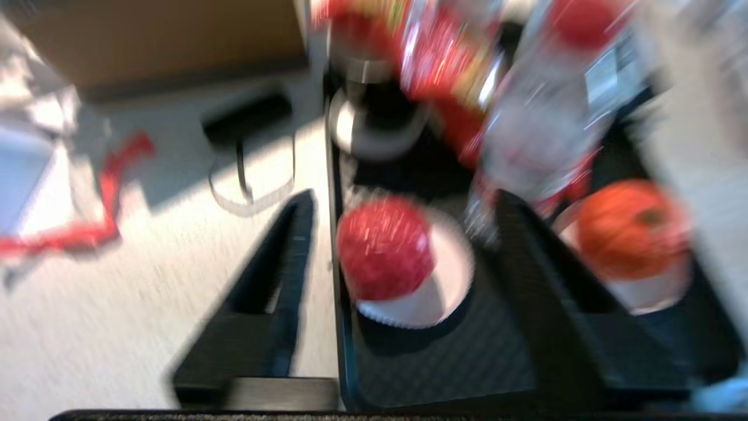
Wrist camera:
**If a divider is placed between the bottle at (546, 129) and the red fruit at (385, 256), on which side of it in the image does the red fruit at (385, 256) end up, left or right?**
Left.

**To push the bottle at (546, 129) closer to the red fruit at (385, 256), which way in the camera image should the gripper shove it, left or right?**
Left.

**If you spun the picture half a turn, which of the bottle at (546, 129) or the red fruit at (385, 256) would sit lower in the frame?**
The bottle.

